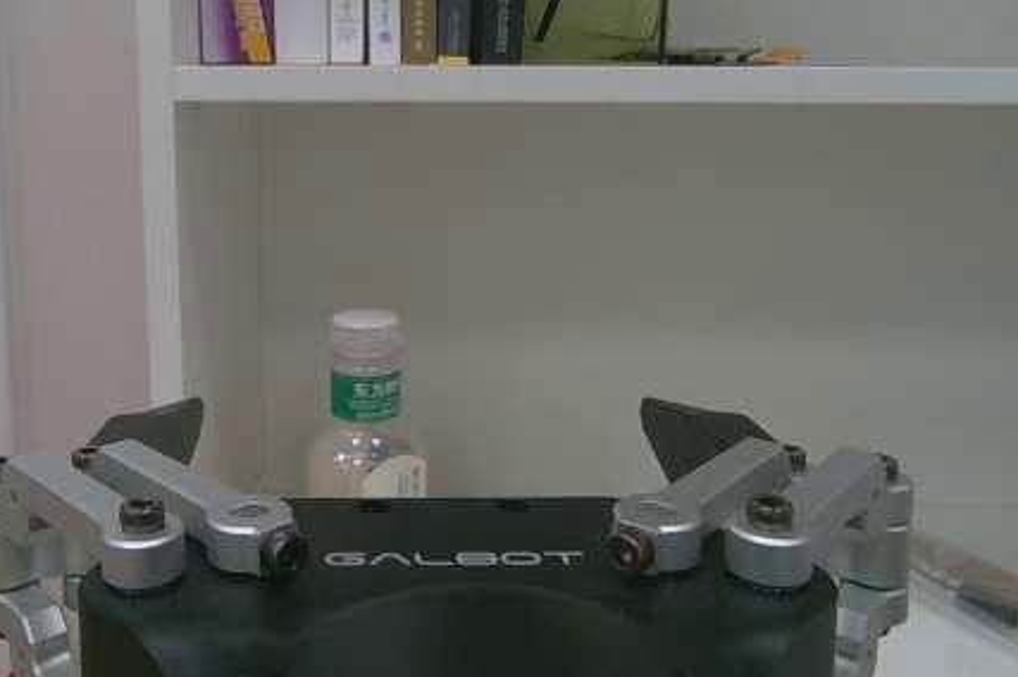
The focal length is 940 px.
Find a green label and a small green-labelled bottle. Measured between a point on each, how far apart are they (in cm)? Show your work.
Green label: at (358, 396), depth ~ 53.2 cm
Small green-labelled bottle: at (613, 8), depth ~ 58.1 cm
Offset in the image plane ~ 27.9 cm
Depth offset = 58.1 - 53.2 = 4.9 cm
Total distance = sqrt(offset in the image plane**2 + depth offset**2) = sqrt(27.9**2 + 4.9**2) = 28.3 cm
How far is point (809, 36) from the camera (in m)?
0.700
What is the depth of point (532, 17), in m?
0.588
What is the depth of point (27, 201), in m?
0.764
